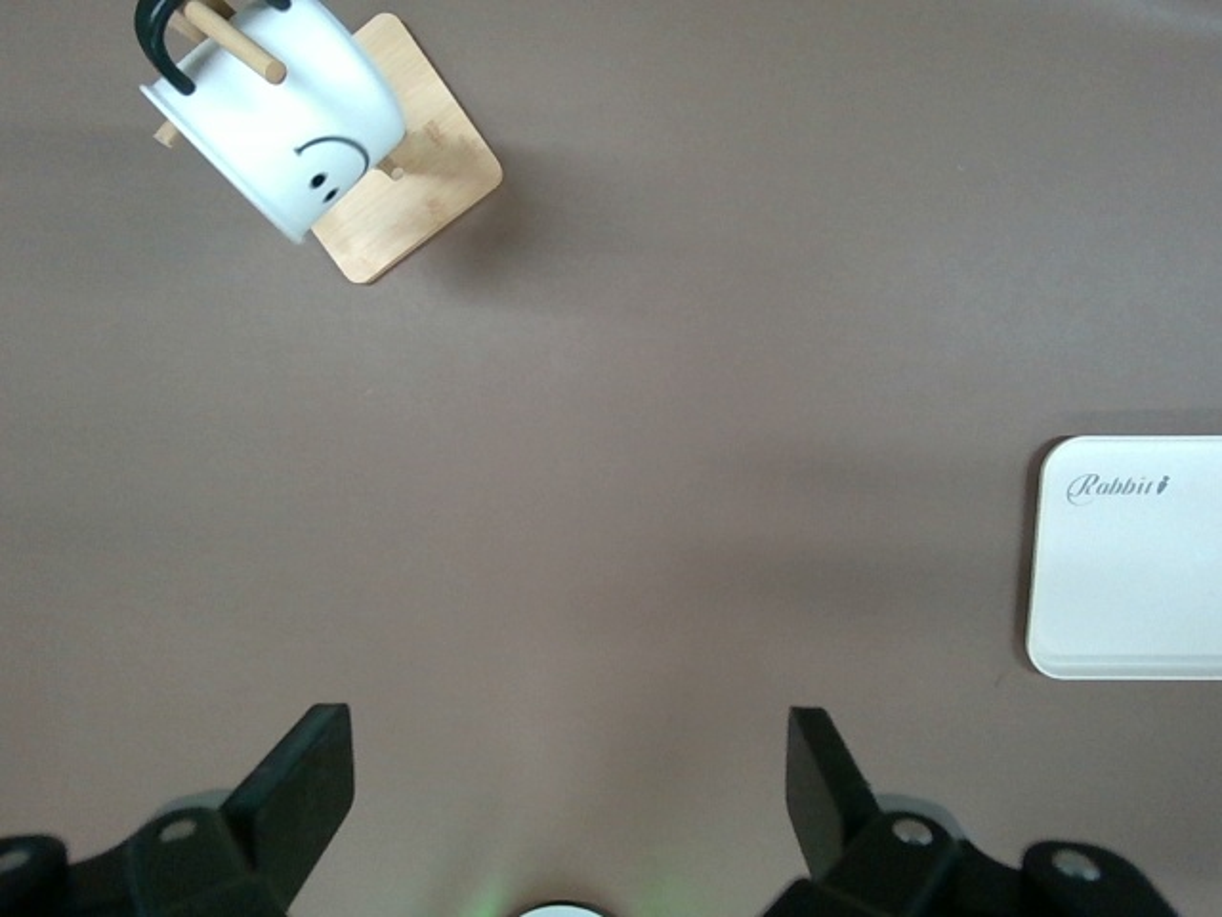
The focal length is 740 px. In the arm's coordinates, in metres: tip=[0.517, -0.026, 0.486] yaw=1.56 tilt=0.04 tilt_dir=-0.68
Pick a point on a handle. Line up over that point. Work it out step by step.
Handle: at (155, 37)
Where the gripper would land: (619, 471)
Error right in the image ≈ -0.180 m
Error up in the image ≈ 0.225 m
Image right, in the arm's axes = (cos(yaw), sin(yaw)) = (cos(1.56), sin(1.56)) = (0.011, 1.000)
Image up, in the arm's axes = (-sin(yaw), cos(yaw)) = (-1.000, 0.011)
Move = error right * image right + error up * image up = -0.180 * (0.011, 1.000) + 0.225 * (-1.000, 0.011) = (-0.227, -0.178) m
New position = tip + move = (0.517, -0.026) + (-0.227, -0.178) = (0.290, -0.204) m
Distance to move = sqrt((-0.227)^2 + (-0.178)^2) = 0.288 m
Lined up before moving (within 0.02 m)? 0.288 >= 0.02, so no
